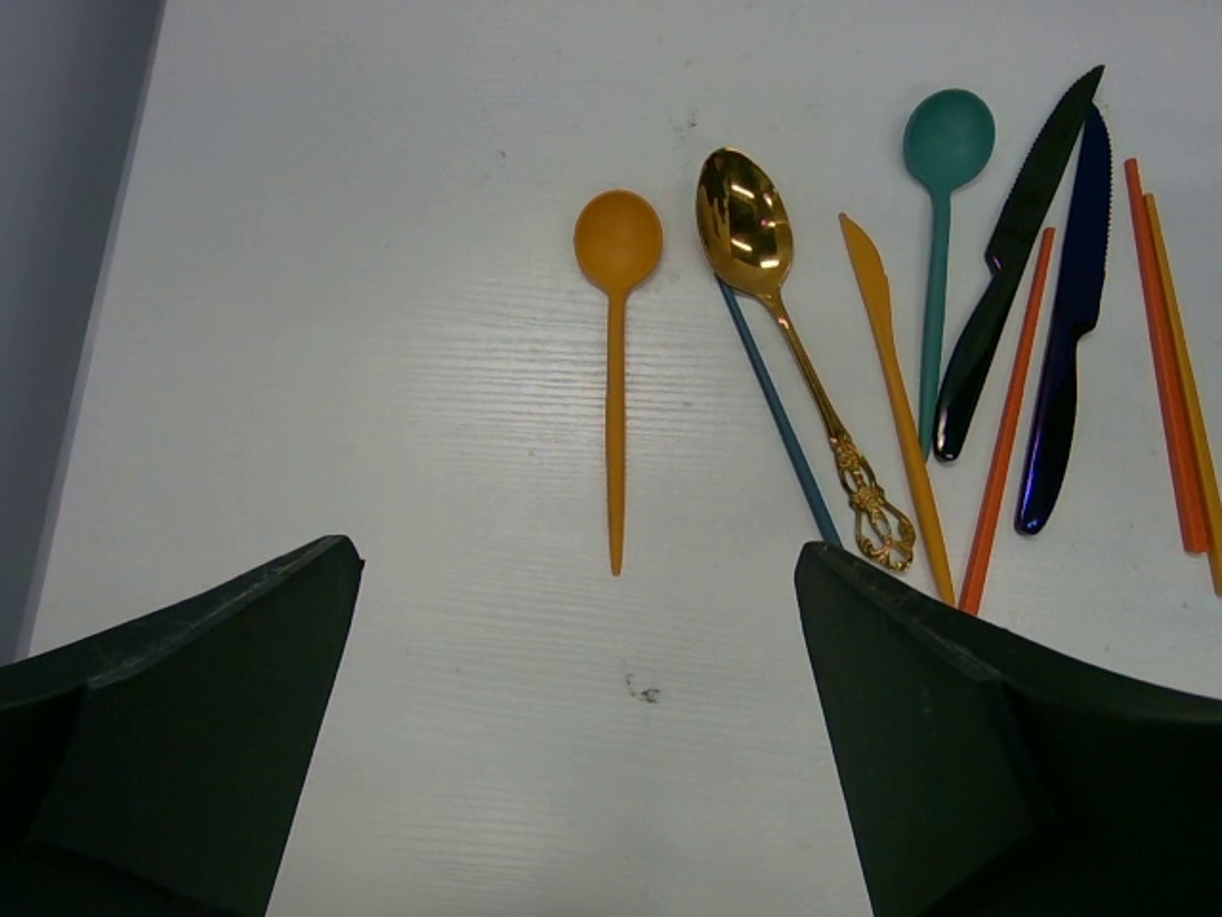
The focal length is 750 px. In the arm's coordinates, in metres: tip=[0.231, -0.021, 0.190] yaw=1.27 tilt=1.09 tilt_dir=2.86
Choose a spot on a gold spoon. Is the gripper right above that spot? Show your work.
Gold spoon: at (749, 214)
Where the gripper would land: (608, 594)
Error right in the picture ≈ 0.064 m
Error up in the picture ≈ 0.165 m
Picture right, in the arm's axes = (cos(yaw), sin(yaw)) = (cos(1.27), sin(1.27)) = (0.296, 0.955)
Picture up, in the arm's axes = (-sin(yaw), cos(yaw)) = (-0.955, 0.296)
Move = error right × picture right + error up × picture up = 0.064 × (0.296, 0.955) + 0.165 × (-0.955, 0.296) = (-0.139, 0.110) m
Goal = tip + move = (0.231, -0.021) + (-0.139, 0.110) = (0.092, 0.089) m
Distance to move = √((-0.139)² + 0.110²) = 0.177 m
Lined up (within 0.02 m)? 0.177 ≥ 0.02, so no
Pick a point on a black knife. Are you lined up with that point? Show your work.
Black knife: at (1012, 270)
Where the gripper would land: (608, 594)
Error right in the picture ≈ 0.188 m
Error up in the picture ≈ 0.147 m
Picture right, in the arm's axes = (cos(yaw), sin(yaw)) = (cos(1.27), sin(1.27)) = (0.296, 0.955)
Picture up, in the arm's axes = (-sin(yaw), cos(yaw)) = (-0.955, 0.296)
Move = error right × picture right + error up × picture up = 0.188 × (0.296, 0.955) + 0.147 × (-0.955, 0.296) = (-0.085, 0.223) m
Goal = tip + move = (0.231, -0.021) + (-0.085, 0.223) = (0.146, 0.202) m
Distance to move = √((-0.085)² + 0.223²) = 0.239 m
Lined up (within 0.02 m)? 0.239 ≥ 0.02, so no
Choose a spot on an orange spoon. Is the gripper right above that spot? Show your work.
Orange spoon: at (613, 363)
Where the gripper would land: (608, 594)
Error right in the picture ≈ 0.002 m
Error up in the picture ≈ 0.104 m
Picture right, in the arm's axes = (cos(yaw), sin(yaw)) = (cos(1.27), sin(1.27)) = (0.296, 0.955)
Picture up, in the arm's axes = (-sin(yaw), cos(yaw)) = (-0.955, 0.296)
Move = error right × picture right + error up × picture up = 0.002 × (0.296, 0.955) + 0.104 × (-0.955, 0.296) = (-0.099, 0.033) m
Goal = tip + move = (0.231, -0.021) + (-0.099, 0.033) = (0.132, 0.012) m
Distance to move = √((-0.099)² + 0.033²) = 0.104 m
Lined up (within 0.02 m)? 0.104 ≥ 0.02, so no
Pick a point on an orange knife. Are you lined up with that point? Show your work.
Orange knife: at (890, 383)
Where the gripper would land: (608, 594)
Error right in the picture ≈ 0.128 m
Error up in the picture ≈ 0.094 m
Picture right, in the arm's axes = (cos(yaw), sin(yaw)) = (cos(1.27), sin(1.27)) = (0.296, 0.955)
Picture up, in the arm's axes = (-sin(yaw), cos(yaw)) = (-0.955, 0.296)
Move = error right × picture right + error up × picture up = 0.128 × (0.296, 0.955) + 0.094 × (-0.955, 0.296) = (-0.052, 0.150) m
Goal = tip + move = (0.231, -0.021) + (-0.052, 0.150) = (0.179, 0.129) m
Distance to move = √((-0.052)² + 0.150²) = 0.159 m
Lined up (within 0.02 m)? 0.159 ≥ 0.02, so no
